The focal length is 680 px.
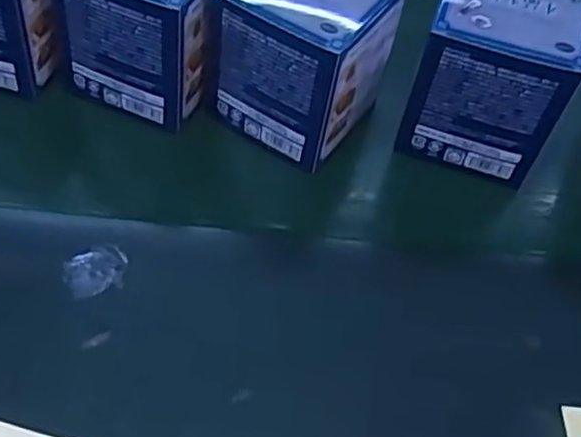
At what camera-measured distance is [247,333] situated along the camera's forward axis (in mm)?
344

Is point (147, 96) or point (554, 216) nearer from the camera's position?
point (147, 96)

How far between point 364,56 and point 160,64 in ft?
0.369

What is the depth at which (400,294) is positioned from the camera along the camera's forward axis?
40.2 centimetres

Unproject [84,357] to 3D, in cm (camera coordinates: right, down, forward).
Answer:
(-9.5, 6.4, 31.4)

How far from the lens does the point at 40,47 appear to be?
39.9 centimetres

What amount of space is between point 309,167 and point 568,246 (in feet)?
0.609

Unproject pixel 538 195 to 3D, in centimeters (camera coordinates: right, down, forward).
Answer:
(16.4, -1.5, 45.8)

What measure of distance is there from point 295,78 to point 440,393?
176 millimetres

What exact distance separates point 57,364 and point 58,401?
0.061ft

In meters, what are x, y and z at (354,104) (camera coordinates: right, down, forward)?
(0.038, -0.068, 0.404)

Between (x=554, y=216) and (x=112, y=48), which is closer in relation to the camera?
(x=112, y=48)

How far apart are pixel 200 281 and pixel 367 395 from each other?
4.16 inches

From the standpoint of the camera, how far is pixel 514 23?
362mm

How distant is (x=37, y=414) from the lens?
29.3cm

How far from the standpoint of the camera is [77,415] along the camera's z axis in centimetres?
29.5

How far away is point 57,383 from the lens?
0.998 ft

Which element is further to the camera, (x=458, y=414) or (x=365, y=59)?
(x=365, y=59)

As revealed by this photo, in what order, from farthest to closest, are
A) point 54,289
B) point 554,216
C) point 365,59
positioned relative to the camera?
point 554,216, point 365,59, point 54,289

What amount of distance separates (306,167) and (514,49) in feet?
0.427

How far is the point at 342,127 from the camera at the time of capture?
0.406 m

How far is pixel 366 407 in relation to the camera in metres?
0.322

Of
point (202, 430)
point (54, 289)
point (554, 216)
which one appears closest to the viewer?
point (202, 430)
